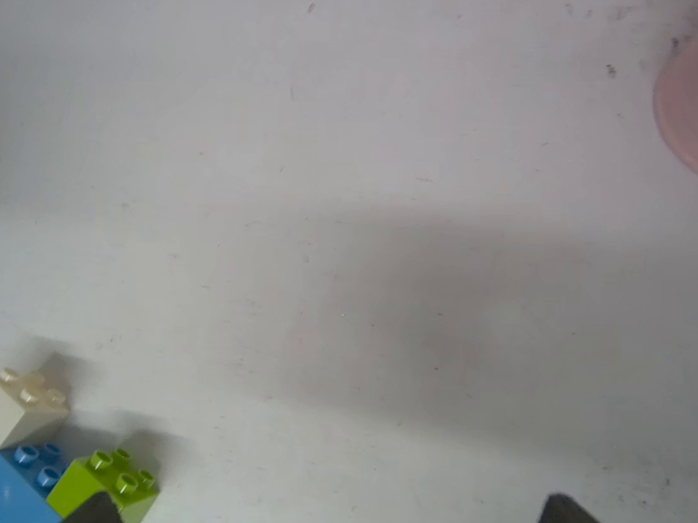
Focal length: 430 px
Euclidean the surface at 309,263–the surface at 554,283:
127 millimetres.
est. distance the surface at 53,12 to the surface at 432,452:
357 millimetres.
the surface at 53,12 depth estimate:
285 millimetres.
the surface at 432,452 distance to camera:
204 millimetres.
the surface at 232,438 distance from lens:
204 millimetres.
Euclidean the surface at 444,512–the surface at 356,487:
41 millimetres.
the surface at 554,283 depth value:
228 millimetres.
